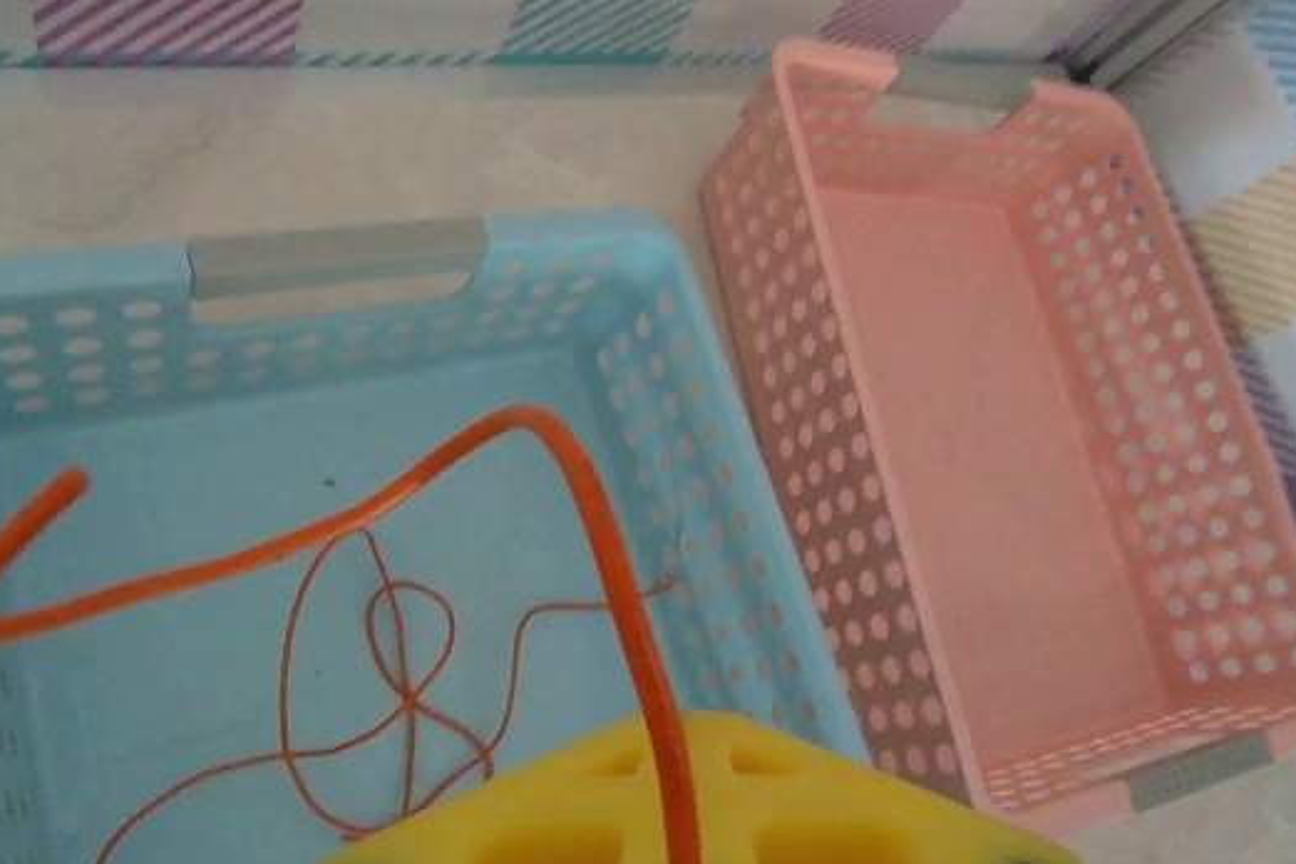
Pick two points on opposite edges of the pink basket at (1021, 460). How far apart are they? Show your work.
Real span ≈ 29.3 cm
Edges: (867, 53), (1145, 805)
Span in the image = √((1145 - 867)² + (805 - 53)²) = 802 px
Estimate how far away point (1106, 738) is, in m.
0.402
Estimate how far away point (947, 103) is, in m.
0.423
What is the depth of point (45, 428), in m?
0.281
